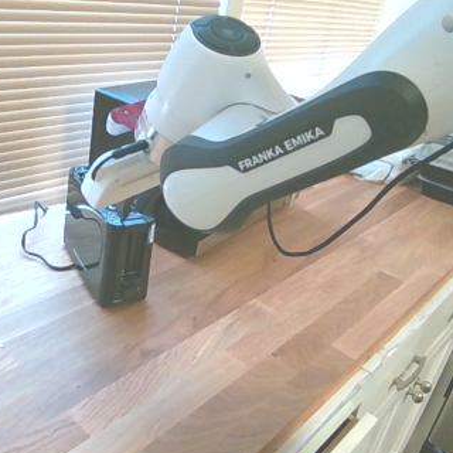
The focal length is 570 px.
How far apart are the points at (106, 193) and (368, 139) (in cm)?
33.6
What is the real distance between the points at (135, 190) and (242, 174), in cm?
25.1
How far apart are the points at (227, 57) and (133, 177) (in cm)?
20.6
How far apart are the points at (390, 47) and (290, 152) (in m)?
0.103
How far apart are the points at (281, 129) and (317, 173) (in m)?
0.045
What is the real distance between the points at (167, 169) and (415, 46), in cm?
23.3
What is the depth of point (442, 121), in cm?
39.9
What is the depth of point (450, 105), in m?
0.392
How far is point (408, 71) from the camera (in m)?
0.389
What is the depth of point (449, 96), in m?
0.388
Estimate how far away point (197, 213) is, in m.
0.514
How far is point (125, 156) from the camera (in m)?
0.641
